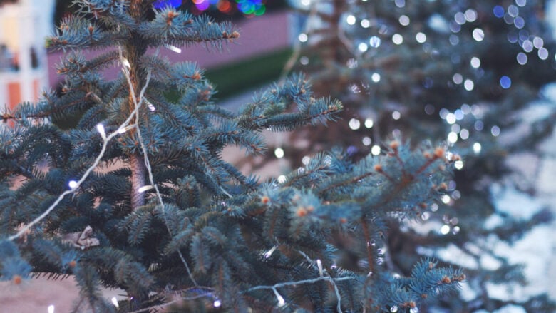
**Question:** What's the distance between the fairy light wire near x=146, y=157 and the surface at x=15, y=154? I need it in centimetres. Number only.
**Answer:** 21

**Question:** Please estimate how far the surface at x=162, y=26 lies from the surface at x=130, y=129. I need it in centimetres. Number only.
**Answer:** 17

**Question:** Estimate the camera's range to the surface at x=15, y=154. I need it in centimetres. Number only.
**Answer:** 133

